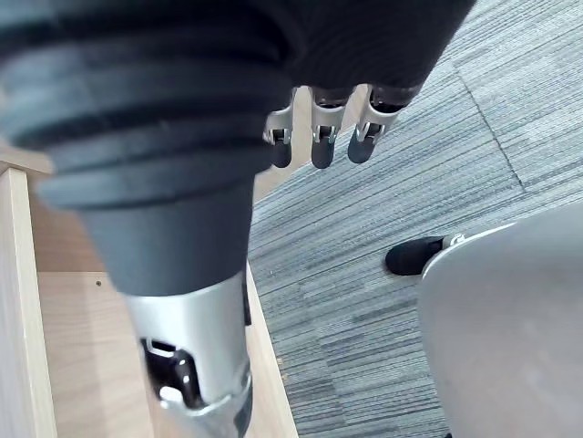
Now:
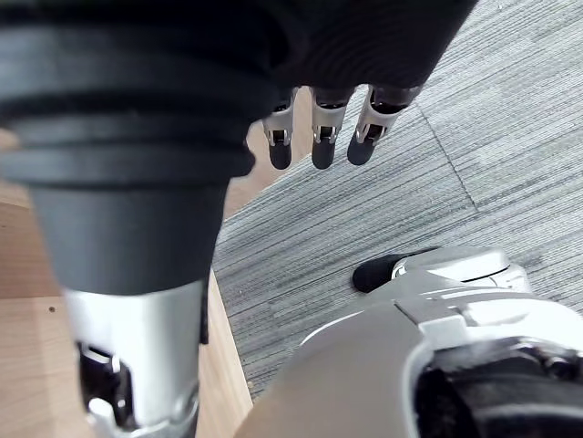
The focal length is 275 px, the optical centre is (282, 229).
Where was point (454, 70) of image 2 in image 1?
[501, 40]
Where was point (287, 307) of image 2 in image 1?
[317, 288]
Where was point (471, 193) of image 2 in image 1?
[518, 172]
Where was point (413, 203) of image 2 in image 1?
[453, 182]
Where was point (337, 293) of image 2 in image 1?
[368, 275]
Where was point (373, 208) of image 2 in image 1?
[409, 189]
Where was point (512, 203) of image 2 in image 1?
[563, 182]
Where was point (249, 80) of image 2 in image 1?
on the gripper
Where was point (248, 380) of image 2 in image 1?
[277, 356]
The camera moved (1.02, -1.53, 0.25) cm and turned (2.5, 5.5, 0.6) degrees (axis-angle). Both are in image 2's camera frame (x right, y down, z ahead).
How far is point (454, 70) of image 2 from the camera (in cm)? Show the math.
Match in image 1: (501, 40)
Lens distortion: small
With the camera's turn undone = (501, 40) rotated by (-2.5, -5.5, -0.6) degrees = (454, 67)
Disparity in y = 67 - 70 = -3 px, too small to triangulate
Depth: about 60.1 cm
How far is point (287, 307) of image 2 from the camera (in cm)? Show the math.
Match in image 1: (317, 288)
Lens distortion: small
With the camera's turn undone = (317, 288) rotated by (-2.5, -5.5, -0.6) degrees = (291, 300)
Disparity in y = 300 - 307 = -7 px, too small to triangulate
Depth: about 63.7 cm
